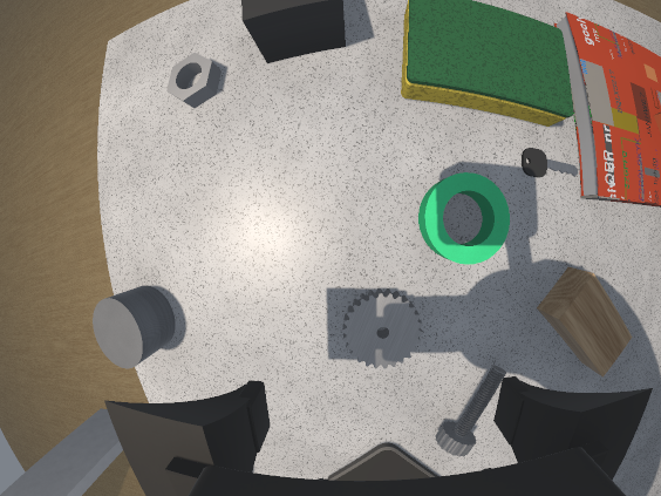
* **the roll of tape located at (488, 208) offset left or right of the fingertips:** 68 millimeters right
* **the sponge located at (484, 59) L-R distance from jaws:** 64 millimeters right
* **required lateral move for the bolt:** right
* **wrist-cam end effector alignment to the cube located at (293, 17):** 45 millimeters left; 178 millimeters up
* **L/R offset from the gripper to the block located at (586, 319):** 143 millimeters right
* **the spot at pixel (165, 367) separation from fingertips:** 191 millimeters
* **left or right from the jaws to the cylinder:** left
